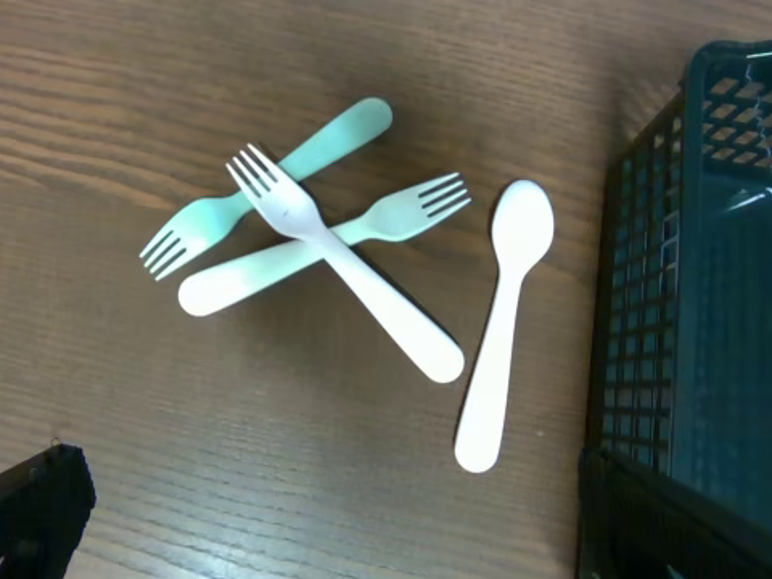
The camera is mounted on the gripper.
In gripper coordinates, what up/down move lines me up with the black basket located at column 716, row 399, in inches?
4 down
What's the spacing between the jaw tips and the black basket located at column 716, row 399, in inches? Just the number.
11
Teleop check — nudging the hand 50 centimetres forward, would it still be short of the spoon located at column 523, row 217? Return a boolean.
False
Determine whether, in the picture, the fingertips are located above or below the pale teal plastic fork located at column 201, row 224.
Below
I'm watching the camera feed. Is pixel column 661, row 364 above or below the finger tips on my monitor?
Above
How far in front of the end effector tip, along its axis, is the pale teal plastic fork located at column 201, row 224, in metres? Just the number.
0.19
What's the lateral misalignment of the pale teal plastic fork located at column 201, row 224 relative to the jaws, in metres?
0.07 to the left
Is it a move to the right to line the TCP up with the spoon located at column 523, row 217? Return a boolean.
True
